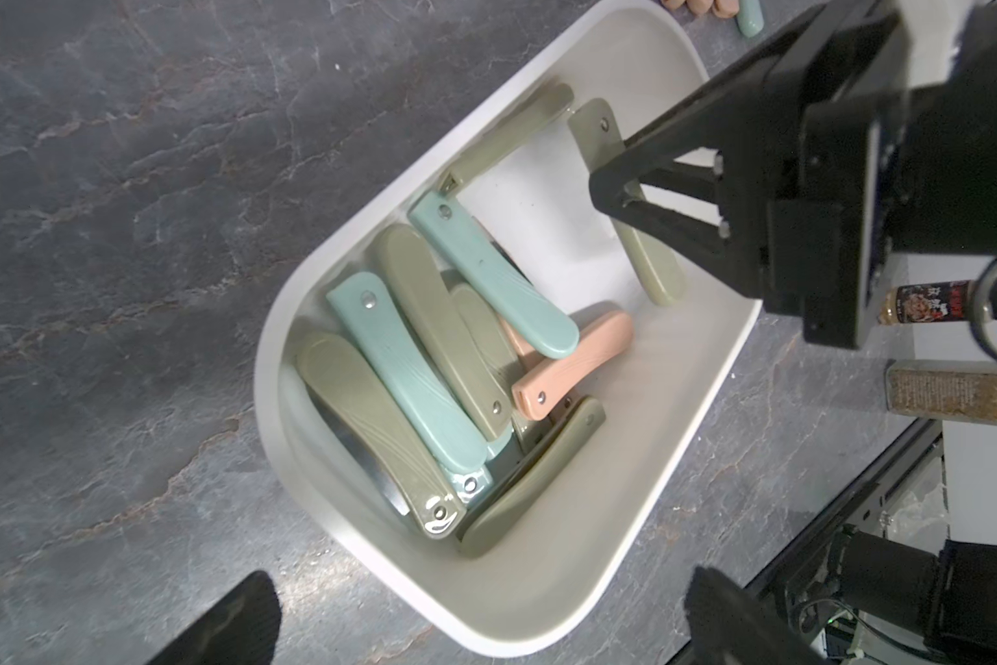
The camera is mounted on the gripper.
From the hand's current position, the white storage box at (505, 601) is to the right.
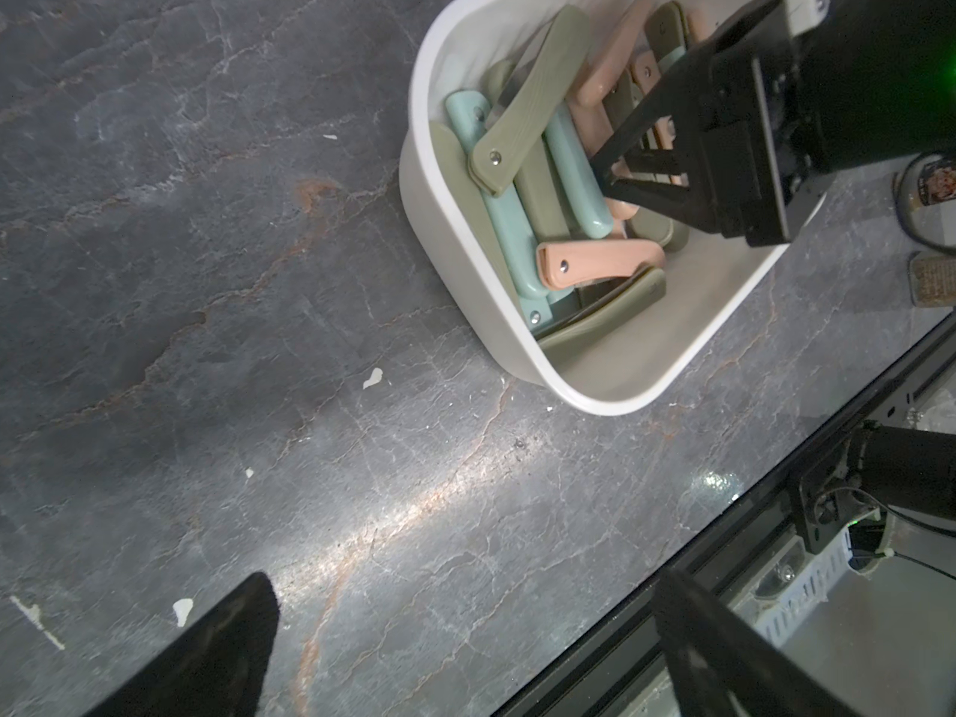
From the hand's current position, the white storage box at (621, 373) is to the right.
